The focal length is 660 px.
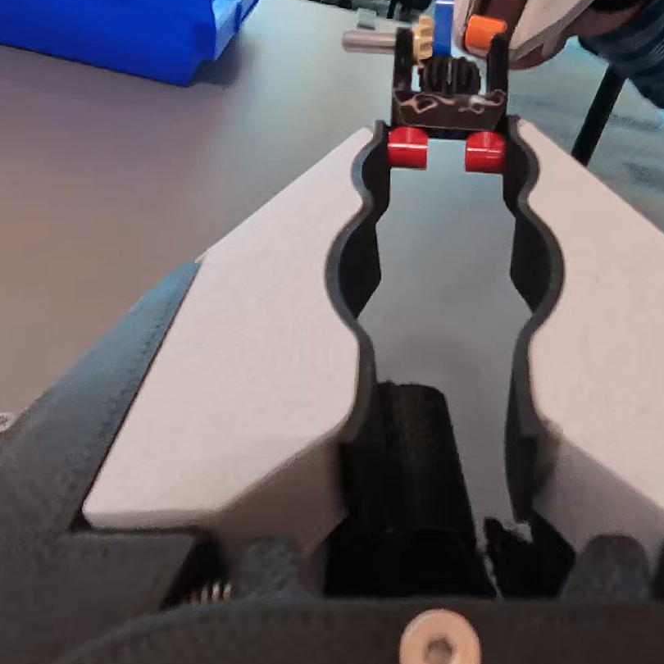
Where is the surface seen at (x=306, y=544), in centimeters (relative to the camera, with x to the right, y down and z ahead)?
(-0.2, 2.2, 8.1)

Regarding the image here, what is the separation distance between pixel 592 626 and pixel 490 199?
39.3 cm

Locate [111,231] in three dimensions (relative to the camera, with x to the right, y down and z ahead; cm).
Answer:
(-10.2, -5.1, 33.3)

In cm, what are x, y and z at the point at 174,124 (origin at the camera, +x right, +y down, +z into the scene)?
(-9.6, -13.1, 41.4)

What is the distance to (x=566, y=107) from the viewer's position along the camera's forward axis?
2448mm

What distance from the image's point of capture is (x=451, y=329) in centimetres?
32.6

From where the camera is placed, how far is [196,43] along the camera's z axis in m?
0.419

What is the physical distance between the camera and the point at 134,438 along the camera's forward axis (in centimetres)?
7.8

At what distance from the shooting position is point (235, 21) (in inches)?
18.00

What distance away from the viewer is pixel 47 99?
405 millimetres

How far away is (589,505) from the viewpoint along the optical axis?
0.225 ft

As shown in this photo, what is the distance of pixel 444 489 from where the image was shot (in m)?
0.249

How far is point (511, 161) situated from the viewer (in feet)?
0.385
